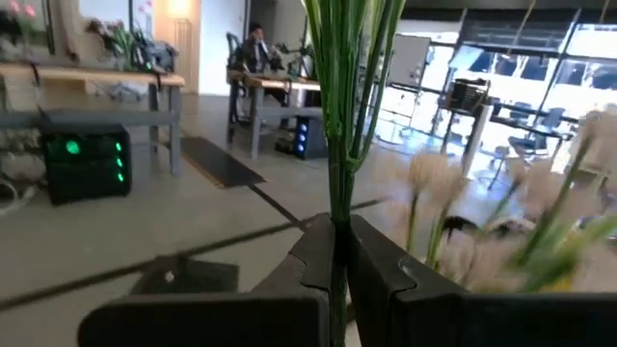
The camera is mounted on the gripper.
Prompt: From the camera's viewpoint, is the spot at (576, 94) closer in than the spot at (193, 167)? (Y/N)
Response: N

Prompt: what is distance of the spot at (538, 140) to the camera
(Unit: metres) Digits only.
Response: 3.79

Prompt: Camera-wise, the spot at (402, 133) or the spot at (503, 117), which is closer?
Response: spot at (503, 117)

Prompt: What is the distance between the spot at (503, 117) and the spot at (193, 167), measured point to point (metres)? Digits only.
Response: 3.98

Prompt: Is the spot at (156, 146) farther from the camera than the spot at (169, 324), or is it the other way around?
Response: spot at (156, 146)

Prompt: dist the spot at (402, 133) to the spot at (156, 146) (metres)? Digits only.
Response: 3.69

